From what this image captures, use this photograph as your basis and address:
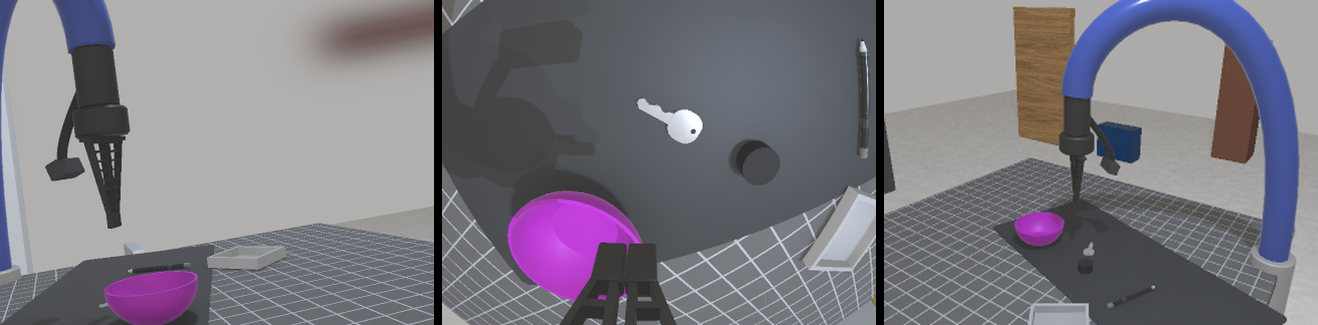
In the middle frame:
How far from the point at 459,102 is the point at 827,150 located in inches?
12.81

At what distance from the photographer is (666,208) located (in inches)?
8.16

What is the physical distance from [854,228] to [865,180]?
0.204 feet

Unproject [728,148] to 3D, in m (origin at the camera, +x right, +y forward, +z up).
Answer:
(0.053, 0.188, 0.010)

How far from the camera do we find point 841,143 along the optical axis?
189 mm

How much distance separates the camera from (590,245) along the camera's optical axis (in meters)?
0.22

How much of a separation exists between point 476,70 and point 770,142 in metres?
0.24

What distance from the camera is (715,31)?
15.4 cm

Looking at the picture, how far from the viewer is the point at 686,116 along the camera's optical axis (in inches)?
6.86

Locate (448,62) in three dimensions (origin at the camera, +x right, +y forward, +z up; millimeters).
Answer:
(-181, 151, 84)

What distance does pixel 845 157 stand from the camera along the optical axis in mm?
195

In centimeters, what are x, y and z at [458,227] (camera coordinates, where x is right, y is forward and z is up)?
(-22.9, 21.9, -7.7)

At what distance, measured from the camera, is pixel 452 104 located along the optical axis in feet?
0.54

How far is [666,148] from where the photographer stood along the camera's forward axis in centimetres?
18.7

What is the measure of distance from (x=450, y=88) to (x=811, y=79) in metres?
0.30

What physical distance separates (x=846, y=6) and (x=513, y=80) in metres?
0.28

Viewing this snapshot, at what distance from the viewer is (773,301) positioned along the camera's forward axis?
0.27 meters

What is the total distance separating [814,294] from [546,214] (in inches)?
14.04
